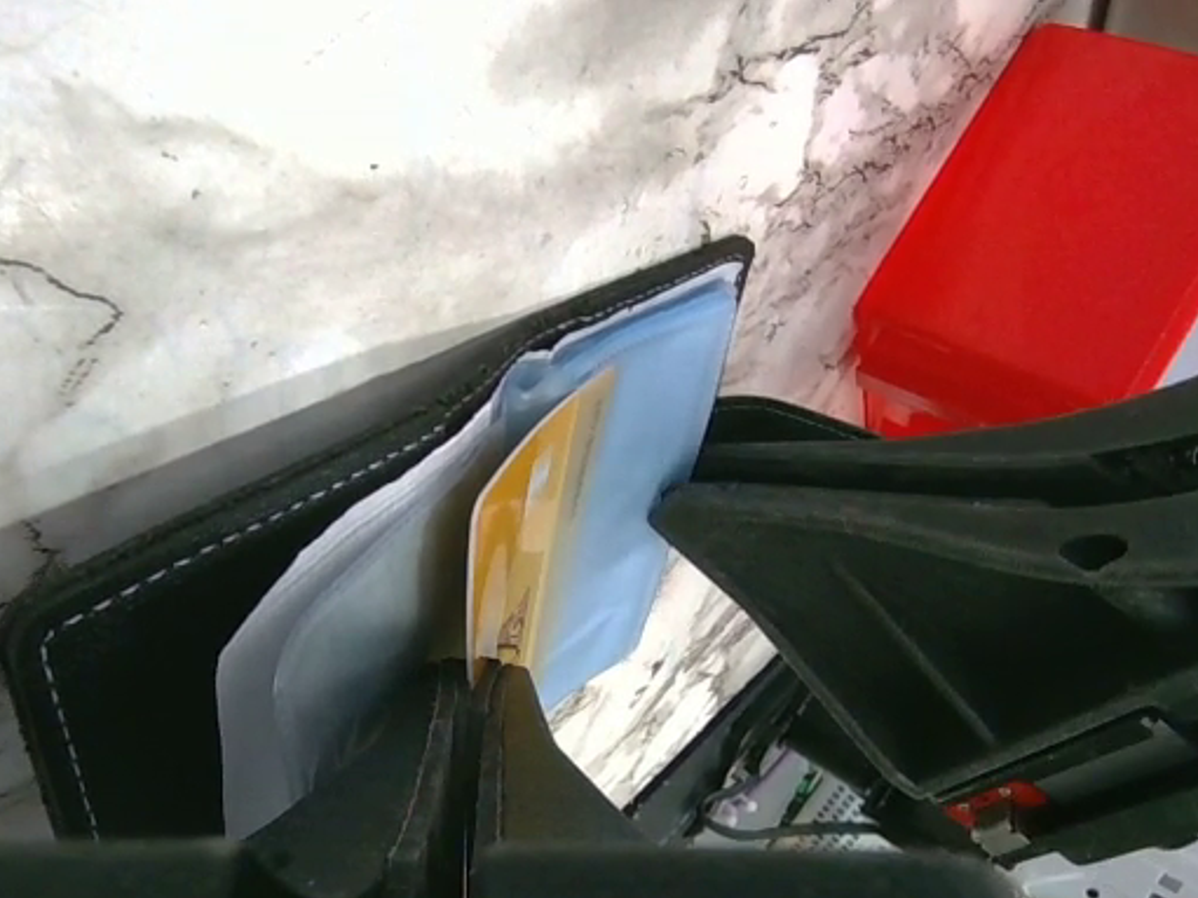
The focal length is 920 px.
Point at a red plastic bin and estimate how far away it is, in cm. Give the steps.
Location: (1039, 289)
Opposite edges: (942, 173), (1189, 326)
Size in pixels = sqrt((1189 - 942)^2 + (326 - 173)^2) = 291 px
Actual size: about 8.0 cm
Depth = focal length * actual size / size in pixels = 920 * 8.0 / 291 = 25.3 cm
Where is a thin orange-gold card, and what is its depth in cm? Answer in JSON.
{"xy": [528, 509], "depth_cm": 14.8}
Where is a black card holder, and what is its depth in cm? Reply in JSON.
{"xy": [106, 650], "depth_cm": 9.1}
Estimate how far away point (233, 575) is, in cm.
10.1
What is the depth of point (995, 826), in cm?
18.1
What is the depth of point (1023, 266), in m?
0.26
